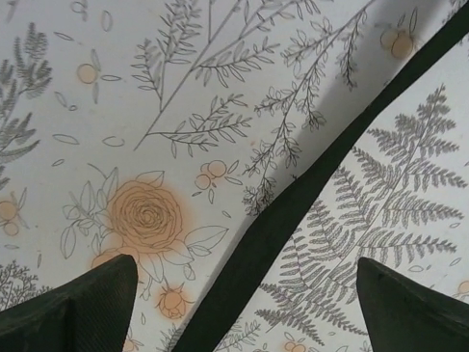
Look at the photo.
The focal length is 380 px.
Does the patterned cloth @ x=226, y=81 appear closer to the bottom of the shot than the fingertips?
no
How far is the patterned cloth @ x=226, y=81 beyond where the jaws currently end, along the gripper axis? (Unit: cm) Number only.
8.5
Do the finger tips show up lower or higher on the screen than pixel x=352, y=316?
higher
